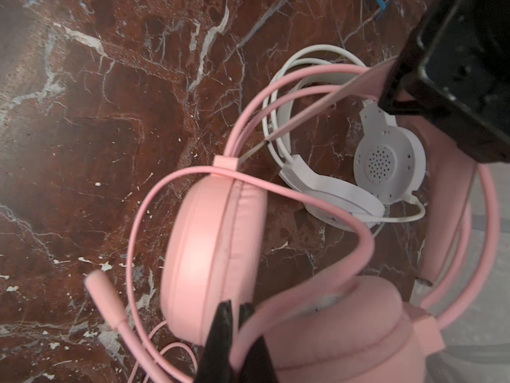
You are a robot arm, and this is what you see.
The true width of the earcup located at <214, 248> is 4.8 centimeters.
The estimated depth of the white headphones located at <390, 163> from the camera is 33.6 centimeters.
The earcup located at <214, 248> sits 13.1 centimeters from the camera.
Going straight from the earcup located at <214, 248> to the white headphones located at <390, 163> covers 30.1 centimeters.
